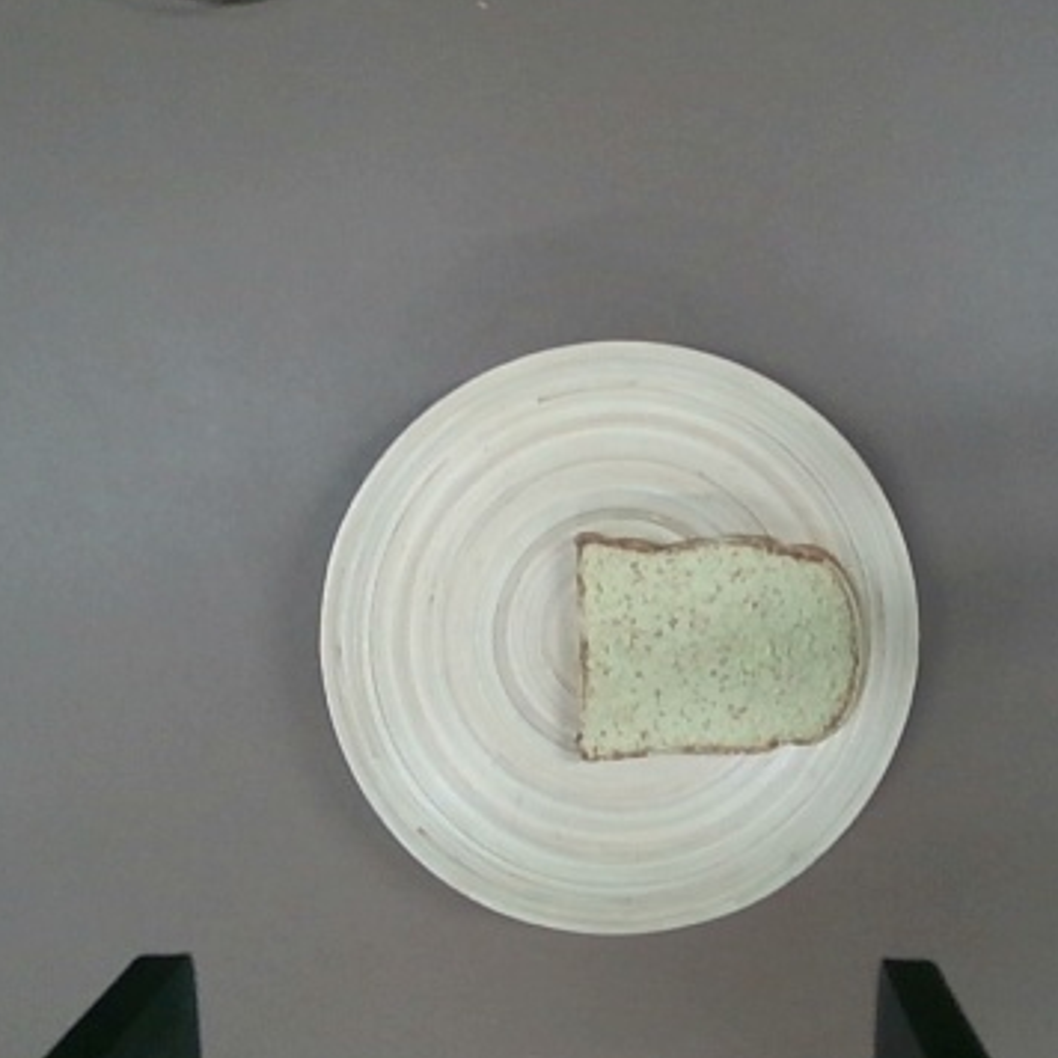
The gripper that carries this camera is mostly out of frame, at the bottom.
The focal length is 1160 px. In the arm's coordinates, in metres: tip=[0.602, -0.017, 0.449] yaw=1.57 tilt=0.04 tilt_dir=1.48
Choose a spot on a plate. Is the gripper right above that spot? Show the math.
Plate: pixel (616, 438)
Going straight down, the gripper lands at: (555, 635)
Offset right in the picture ≈ 0.033 m
Offset up in the picture ≈ 0.101 m
Picture right, in the arm's axes = (cos(yaw), sin(yaw)) = (cos(1.57), sin(1.57)) = (0.001, 1.000)
Picture up, in the arm's axes = (-sin(yaw), cos(yaw)) = (-1.000, 0.001)
Move = offset right * picture right + offset up * picture up = 0.033 * (0.001, 1.000) + 0.101 * (-1.000, 0.001) = (-0.101, 0.033) m
Target = tip + move = (0.602, -0.017) + (-0.101, 0.033) = (0.501, 0.016) m
Distance to move = sqrt((-0.101)^2 + 0.033^2) = 0.106 m
Lined up (within 0.02 m)? 0.106 >= 0.02, so no
